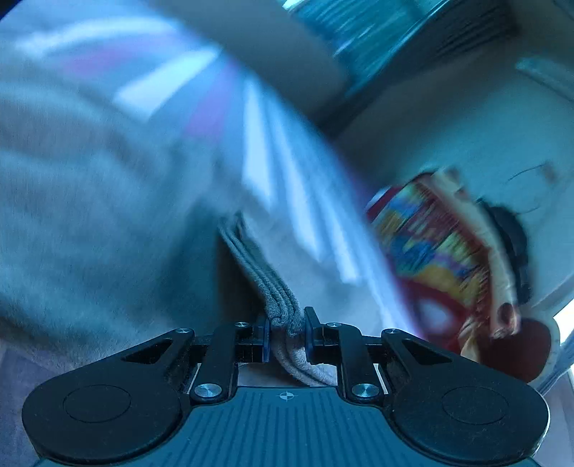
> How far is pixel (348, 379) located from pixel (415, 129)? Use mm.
Approximately 2090mm
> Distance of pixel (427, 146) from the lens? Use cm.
Approximately 158.4cm
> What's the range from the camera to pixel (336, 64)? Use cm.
Approximately 150.0cm
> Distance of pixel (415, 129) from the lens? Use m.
Approximately 1.702m
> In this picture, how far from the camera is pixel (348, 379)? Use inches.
Approximately 2.5in
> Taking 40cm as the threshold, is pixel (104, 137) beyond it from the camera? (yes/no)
No
